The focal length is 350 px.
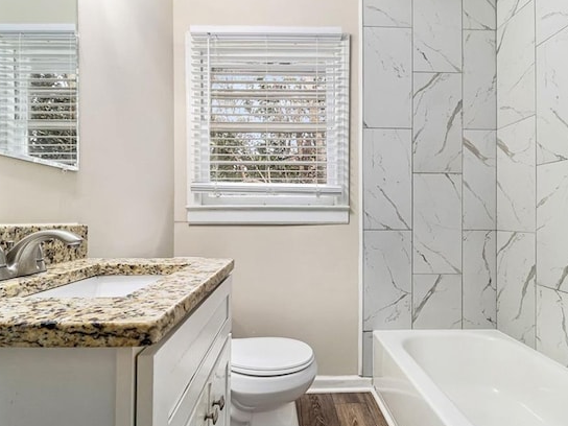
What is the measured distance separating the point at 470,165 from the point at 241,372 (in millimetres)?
1630

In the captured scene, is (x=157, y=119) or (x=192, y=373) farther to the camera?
(x=157, y=119)

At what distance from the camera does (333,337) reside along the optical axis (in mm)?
1983

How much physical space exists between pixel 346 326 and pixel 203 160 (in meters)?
1.24

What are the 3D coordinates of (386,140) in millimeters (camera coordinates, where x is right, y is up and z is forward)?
(583, 411, 1973)

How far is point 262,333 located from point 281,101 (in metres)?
1.31

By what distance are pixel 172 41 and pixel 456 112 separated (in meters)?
1.65

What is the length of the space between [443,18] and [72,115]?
1961 mm

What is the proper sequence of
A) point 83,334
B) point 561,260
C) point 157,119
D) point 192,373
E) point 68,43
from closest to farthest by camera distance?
point 83,334, point 192,373, point 68,43, point 561,260, point 157,119

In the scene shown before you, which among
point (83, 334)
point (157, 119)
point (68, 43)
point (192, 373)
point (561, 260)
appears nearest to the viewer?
point (83, 334)

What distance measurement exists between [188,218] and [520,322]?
184 centimetres

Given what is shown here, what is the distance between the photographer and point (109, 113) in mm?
1477

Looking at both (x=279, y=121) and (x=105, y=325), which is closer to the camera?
(x=105, y=325)

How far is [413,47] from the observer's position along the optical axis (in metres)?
1.98

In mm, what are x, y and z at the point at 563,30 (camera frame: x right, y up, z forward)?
(1216, 793, 1501)

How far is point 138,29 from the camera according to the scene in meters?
1.67

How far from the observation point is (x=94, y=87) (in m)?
1.41

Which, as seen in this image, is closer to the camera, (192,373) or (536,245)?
(192,373)

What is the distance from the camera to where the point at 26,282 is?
86 cm

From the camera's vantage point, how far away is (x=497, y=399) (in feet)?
5.52

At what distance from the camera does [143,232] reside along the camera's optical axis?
1.69m

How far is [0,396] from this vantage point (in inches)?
19.9

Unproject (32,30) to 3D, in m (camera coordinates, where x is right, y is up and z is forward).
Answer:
(-0.80, 0.58, 1.14)
